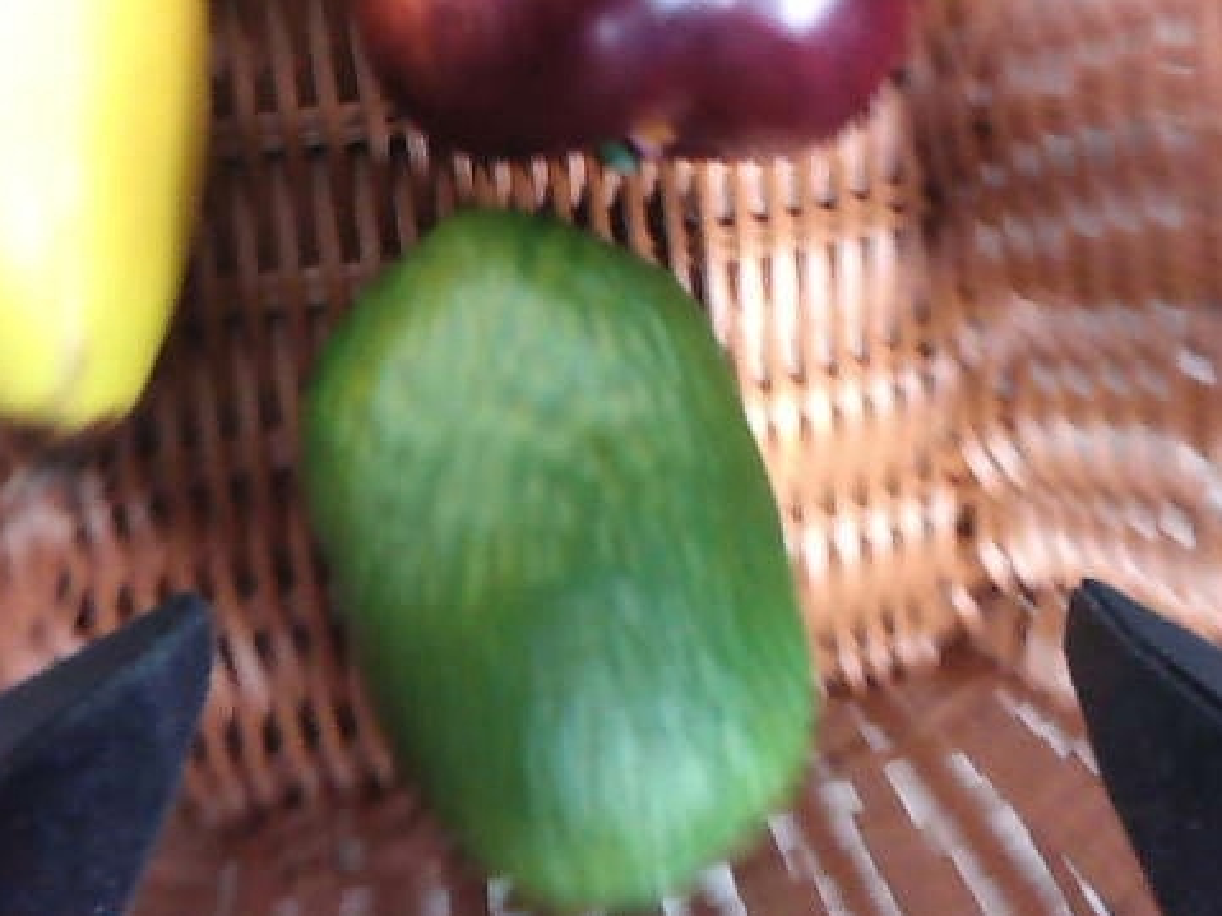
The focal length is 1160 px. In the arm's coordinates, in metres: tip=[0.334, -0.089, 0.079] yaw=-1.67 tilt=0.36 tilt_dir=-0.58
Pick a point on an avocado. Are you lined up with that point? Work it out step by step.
Avocado: at (562, 554)
Where the gripper would land: (653, 619)
Gap right in the picture ≈ -0.011 m
Gap up in the picture ≈ 0.008 m
Picture right, in the arm's axes = (cos(yaw), sin(yaw)) = (cos(-1.67), sin(-1.67)) = (-0.099, -0.995)
Picture up, in the arm's axes = (-sin(yaw), cos(yaw)) = (0.995, -0.099)
Move = gap right · picture right + gap up · picture up = -0.011 · (-0.099, -0.995) + 0.008 · (0.995, -0.099) = (0.009, 0.010) m
Target = tip + move = (0.334, -0.089) + (0.009, 0.010) = (0.343, -0.079) m
Length of the move = √(0.009² + 0.010²) = 0.013 m
Lined up (within 0.02 m)? 0.013 < 0.02, so yes
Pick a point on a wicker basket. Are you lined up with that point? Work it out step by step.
Wicker basket: at (1136, 238)
Where the gripper would land: (653, 619)
Gap right in the picture ≈ 0.065 m
Gap up in the picture ≈ 0.042 m
Picture right, in the arm's axes = (cos(yaw), sin(yaw)) = (cos(-1.67), sin(-1.67)) = (-0.099, -0.995)
Picture up, in the arm's axes = (-sin(yaw), cos(yaw)) = (0.995, -0.099)
Move = gap right · picture right + gap up · picture up = 0.065 · (-0.099, -0.995) + 0.042 · (0.995, -0.099) = (0.035, -0.069) m
Target = tip + move = (0.334, -0.089) + (0.035, -0.069) = (0.369, -0.158) m
Length of the move = √(0.035² + (-0.069)²) = 0.077 m
Lined up (within 0.02 m)? 0.077 ≥ 0.02, so no
